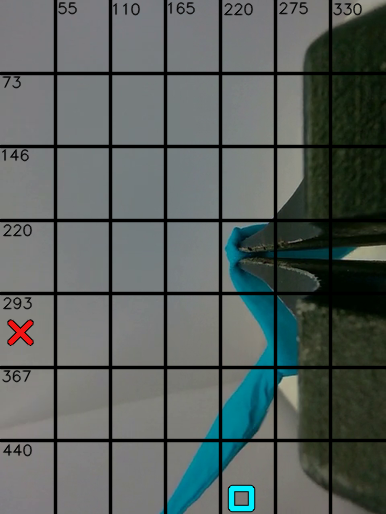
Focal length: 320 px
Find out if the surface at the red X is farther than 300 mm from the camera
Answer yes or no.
yes

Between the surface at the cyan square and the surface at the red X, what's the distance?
708 mm

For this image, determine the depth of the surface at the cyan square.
808 mm

